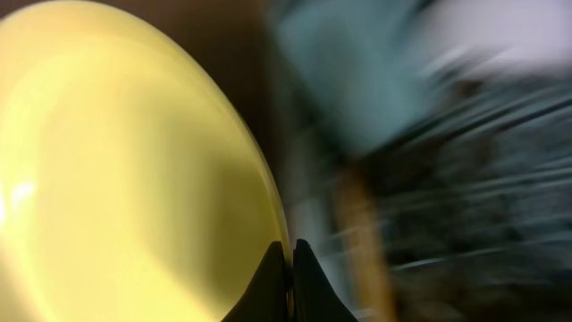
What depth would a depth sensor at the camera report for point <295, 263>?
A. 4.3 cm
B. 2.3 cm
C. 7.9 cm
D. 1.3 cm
C
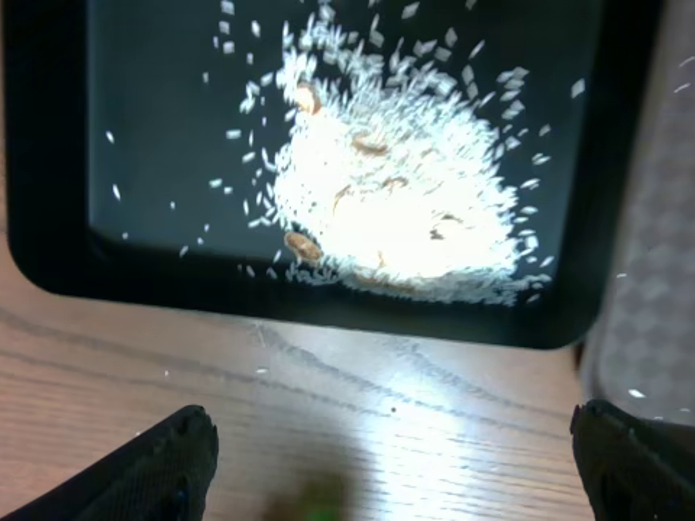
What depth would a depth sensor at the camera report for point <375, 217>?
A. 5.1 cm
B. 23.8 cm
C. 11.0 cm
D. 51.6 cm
B
